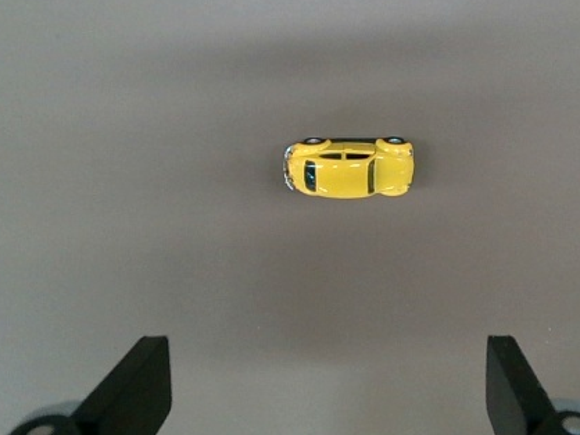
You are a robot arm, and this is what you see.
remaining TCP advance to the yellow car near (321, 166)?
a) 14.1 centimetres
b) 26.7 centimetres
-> b) 26.7 centimetres
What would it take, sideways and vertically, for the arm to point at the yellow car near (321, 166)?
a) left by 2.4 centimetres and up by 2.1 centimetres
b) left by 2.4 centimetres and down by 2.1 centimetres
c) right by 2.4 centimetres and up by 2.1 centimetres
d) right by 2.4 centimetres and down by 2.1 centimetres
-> a) left by 2.4 centimetres and up by 2.1 centimetres
